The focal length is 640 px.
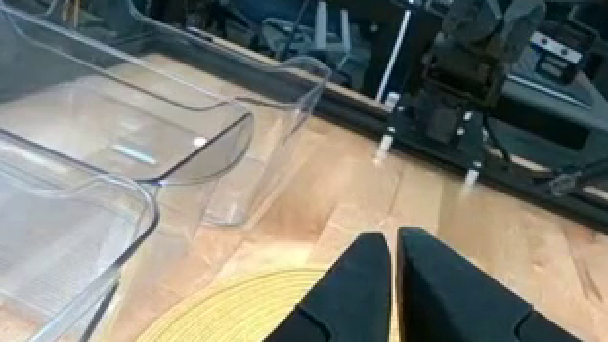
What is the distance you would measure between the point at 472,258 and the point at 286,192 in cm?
17.4

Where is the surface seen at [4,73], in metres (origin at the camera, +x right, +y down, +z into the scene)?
(-0.242, -0.080, 0.512)

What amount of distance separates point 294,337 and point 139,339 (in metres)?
0.29

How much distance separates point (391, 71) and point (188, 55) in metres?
0.35

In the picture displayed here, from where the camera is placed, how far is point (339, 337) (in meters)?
0.07

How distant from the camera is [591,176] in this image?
733 mm

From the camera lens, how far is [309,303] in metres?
0.08

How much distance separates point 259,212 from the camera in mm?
511

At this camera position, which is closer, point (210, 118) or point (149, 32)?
point (210, 118)

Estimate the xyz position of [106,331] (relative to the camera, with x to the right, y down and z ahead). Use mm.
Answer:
(-102, 83, 333)

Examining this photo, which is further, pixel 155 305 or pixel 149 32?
pixel 149 32

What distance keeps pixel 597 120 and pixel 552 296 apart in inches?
22.83

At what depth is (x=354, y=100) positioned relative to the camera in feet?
2.75

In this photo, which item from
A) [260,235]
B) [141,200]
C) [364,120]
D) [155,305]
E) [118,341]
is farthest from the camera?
[364,120]

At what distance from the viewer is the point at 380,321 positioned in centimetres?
7.2

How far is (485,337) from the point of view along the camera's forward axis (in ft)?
0.22

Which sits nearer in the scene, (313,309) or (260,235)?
(313,309)

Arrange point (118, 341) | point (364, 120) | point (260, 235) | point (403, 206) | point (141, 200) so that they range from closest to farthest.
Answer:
point (141, 200), point (118, 341), point (260, 235), point (403, 206), point (364, 120)

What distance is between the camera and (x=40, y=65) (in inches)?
22.49

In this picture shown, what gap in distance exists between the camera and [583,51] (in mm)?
561

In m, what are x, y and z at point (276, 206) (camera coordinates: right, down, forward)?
(-0.023, 0.029, 0.532)

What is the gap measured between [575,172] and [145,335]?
1.870 ft

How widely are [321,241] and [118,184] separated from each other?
0.26 m
